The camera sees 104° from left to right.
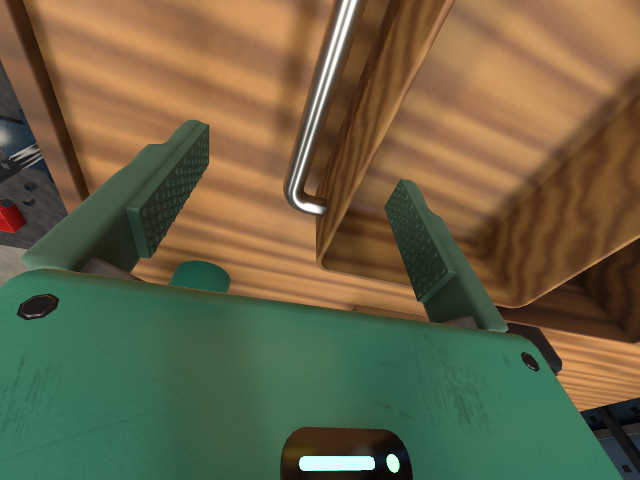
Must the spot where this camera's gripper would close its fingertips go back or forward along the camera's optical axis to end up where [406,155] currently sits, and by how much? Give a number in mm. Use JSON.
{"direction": "forward", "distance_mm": 36}

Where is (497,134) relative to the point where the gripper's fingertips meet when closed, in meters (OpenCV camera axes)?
(0.125, -0.032, 0.027)

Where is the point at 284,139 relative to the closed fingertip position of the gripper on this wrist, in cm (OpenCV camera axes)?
(-1.9, -3.3, 3.7)

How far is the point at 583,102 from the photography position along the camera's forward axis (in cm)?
15.5

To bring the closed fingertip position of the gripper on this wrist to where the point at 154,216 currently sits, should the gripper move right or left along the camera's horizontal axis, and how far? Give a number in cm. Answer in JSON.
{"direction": "left", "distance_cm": 4.7}

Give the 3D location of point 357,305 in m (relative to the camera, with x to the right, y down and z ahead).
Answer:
(0.049, 0.086, 0.330)

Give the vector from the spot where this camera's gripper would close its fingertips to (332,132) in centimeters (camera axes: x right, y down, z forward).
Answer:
(1.5, -3.7, 3.4)

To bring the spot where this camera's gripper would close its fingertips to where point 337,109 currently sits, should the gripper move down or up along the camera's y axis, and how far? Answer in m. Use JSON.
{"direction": "up", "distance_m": 0.047}

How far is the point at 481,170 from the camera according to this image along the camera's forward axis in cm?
18.6

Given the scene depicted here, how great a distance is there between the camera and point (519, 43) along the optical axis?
134 millimetres

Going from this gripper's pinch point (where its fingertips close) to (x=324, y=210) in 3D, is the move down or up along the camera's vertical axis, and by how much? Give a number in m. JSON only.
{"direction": "down", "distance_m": 0.021}

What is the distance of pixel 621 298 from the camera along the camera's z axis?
0.760 feet

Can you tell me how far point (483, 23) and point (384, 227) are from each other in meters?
0.130

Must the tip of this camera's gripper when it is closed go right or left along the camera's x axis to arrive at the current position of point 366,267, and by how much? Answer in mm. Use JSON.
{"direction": "right", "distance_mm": 37}

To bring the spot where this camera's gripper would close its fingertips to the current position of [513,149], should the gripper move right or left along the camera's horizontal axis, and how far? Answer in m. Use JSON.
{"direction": "right", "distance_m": 0.142}

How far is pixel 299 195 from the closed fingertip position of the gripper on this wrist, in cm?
1.4

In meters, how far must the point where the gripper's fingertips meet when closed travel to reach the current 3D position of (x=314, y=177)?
0.060

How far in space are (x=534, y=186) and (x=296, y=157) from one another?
0.191 m

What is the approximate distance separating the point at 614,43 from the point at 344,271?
191mm

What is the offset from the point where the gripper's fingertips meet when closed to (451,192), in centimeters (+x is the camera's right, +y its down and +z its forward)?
(11.1, 0.1, 5.8)
